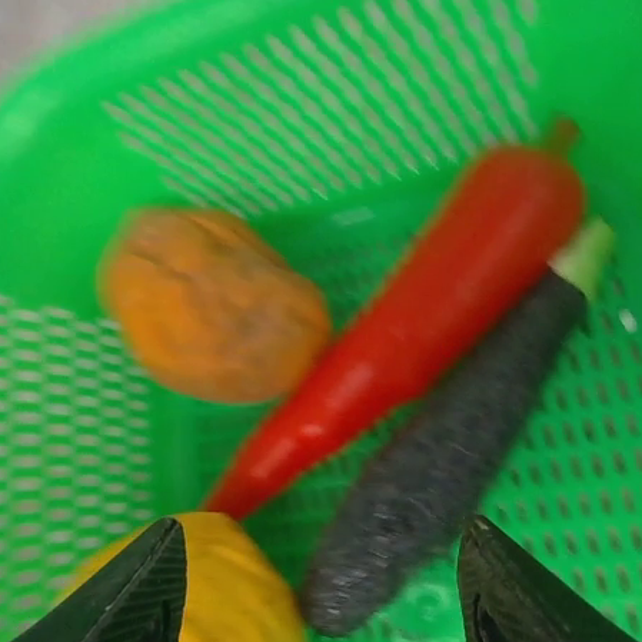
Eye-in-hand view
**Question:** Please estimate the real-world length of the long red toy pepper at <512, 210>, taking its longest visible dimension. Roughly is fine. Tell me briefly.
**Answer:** Roughly 6 inches at its longest.

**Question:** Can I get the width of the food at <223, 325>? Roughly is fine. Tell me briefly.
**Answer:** It measures about 3 inches.

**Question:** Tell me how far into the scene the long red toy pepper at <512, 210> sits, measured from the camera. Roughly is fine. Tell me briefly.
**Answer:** I'd say 7 inches.

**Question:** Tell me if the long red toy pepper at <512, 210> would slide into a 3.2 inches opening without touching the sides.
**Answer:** yes

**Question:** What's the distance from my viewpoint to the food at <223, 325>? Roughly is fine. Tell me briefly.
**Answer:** Depth: 7 inches.

